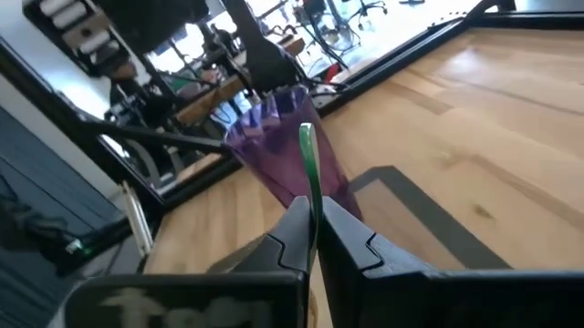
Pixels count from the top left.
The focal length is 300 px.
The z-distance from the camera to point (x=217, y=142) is 58.9 centimetres.
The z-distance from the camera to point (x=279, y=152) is 24.5 centimetres.
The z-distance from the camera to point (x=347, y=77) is 63.9 centimetres.
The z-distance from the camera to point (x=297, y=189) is 26.7 centimetres.
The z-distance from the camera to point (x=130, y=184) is 58.1 centimetres.
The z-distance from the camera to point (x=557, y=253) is 20.6 centimetres.
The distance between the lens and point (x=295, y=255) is 6.4 centimetres.
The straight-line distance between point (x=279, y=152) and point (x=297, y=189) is 4.2 centimetres.
